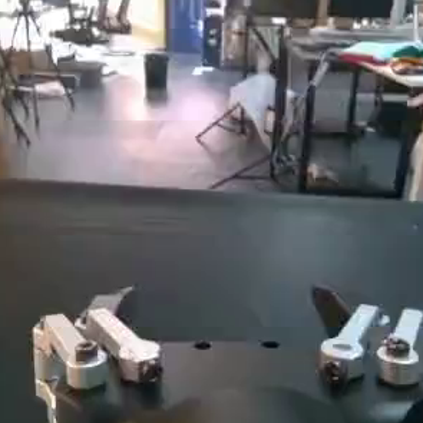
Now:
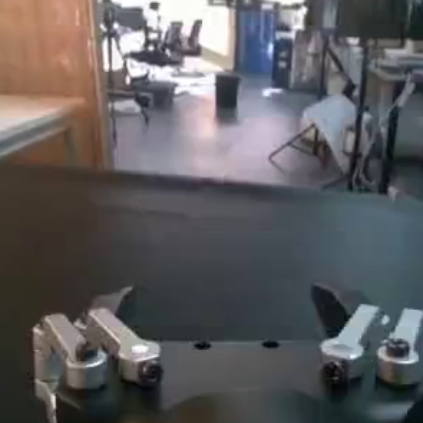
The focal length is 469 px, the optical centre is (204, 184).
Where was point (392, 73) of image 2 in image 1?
[309, 52]
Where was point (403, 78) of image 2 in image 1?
[318, 57]
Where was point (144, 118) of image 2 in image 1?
[69, 101]
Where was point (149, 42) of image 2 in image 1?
[75, 20]
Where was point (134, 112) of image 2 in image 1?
[59, 95]
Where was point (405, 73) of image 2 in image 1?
[321, 52]
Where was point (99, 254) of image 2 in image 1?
out of view
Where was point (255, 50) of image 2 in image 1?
[186, 28]
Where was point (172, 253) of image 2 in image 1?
[14, 273]
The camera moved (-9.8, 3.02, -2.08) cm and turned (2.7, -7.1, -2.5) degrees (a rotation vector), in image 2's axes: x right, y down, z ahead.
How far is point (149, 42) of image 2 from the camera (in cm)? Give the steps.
Match in image 1: (75, 20)
Lens distortion: small
Without the rotation = (75, 20) rotated by (-2.7, 7.1, 2.5) degrees = (144, 44)
Shift in x = 144 - 149 = -5 px, too small to triangulate
Depth by eye ≈ 612.4 cm
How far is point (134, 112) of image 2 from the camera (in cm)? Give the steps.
Match in image 1: (59, 95)
Lens distortion: small
Without the rotation = (59, 95) rotated by (-2.7, 7.1, 2.5) degrees = (125, 115)
Shift in x = 125 - 134 = -9 px, too small to triangulate
Depth by eye ≈ 522.3 cm
